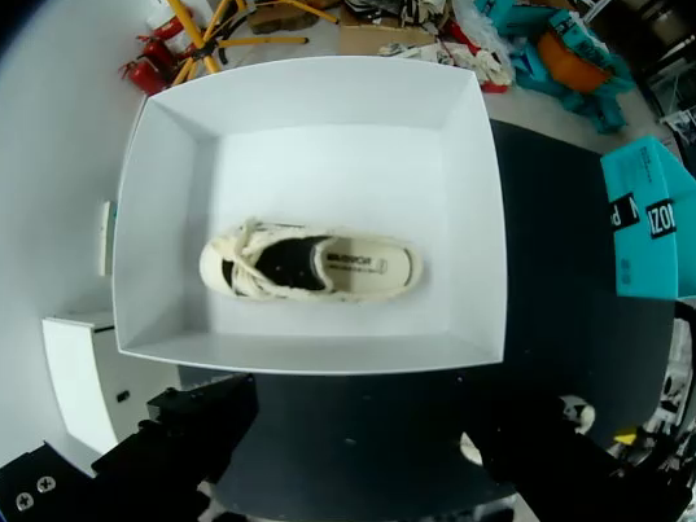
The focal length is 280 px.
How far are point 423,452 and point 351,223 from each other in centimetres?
34.8

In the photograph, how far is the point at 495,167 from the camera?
21.1 cm

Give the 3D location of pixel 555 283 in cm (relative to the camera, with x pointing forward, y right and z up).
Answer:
(34.2, 32.7, -2.7)

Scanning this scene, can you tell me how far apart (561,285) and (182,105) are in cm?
61.0

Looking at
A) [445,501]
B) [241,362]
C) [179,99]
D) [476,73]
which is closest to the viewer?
[241,362]

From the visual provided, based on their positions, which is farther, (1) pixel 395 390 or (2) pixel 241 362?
(1) pixel 395 390

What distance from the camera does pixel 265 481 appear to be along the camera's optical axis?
0.321m

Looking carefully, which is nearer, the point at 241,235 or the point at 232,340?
the point at 241,235

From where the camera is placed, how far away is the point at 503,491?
310mm

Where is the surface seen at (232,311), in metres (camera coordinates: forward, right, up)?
(0.343, -0.156, -0.066)

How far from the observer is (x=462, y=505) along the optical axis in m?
0.311

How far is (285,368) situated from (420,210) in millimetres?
256

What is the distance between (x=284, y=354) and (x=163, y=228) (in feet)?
0.761

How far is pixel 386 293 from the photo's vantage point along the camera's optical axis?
0.977 feet

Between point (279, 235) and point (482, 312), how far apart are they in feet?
0.712

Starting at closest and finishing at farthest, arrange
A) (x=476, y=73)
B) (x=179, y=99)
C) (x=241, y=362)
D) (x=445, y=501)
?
(x=241, y=362)
(x=179, y=99)
(x=445, y=501)
(x=476, y=73)

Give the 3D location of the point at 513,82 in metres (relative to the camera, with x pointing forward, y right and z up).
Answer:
(1.189, 0.999, 1.134)

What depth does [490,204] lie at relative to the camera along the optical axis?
0.226 m

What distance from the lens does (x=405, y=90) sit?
27.5cm

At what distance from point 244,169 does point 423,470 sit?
527 millimetres

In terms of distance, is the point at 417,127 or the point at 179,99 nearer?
the point at 179,99

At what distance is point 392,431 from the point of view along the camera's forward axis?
1.071 feet

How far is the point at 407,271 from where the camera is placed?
30.5 centimetres
